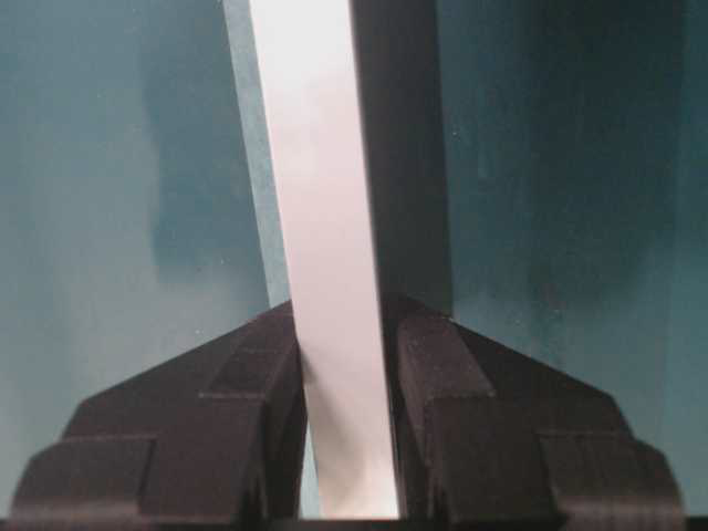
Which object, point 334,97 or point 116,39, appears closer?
point 334,97

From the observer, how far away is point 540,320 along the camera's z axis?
0.173 meters

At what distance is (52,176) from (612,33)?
12.9cm

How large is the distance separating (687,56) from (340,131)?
3.38 inches

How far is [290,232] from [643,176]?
0.287 feet

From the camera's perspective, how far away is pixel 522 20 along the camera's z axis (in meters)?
0.150

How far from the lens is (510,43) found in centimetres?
15.2

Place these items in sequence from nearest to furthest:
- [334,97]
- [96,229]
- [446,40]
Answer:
1. [334,97]
2. [446,40]
3. [96,229]

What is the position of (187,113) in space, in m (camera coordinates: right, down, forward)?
(-0.036, -0.037, 0.162)

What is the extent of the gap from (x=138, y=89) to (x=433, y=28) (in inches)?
2.60

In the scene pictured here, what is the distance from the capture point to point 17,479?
19.9 cm

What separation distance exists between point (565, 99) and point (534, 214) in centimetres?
2.6

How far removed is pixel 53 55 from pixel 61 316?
6.4 cm

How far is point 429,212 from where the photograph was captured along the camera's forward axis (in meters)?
0.166

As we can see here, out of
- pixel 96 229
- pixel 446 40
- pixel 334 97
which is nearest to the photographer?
pixel 334 97

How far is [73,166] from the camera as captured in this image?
6.58 inches

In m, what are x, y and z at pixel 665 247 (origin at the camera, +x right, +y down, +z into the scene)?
(0.073, -0.007, 0.165)

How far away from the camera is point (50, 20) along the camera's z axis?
156mm

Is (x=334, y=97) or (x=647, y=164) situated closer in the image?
(x=334, y=97)

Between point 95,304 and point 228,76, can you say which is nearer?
point 228,76

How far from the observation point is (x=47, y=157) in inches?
6.57

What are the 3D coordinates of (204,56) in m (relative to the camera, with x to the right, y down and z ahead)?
(-0.032, -0.048, 0.157)

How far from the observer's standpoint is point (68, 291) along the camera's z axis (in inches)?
7.03
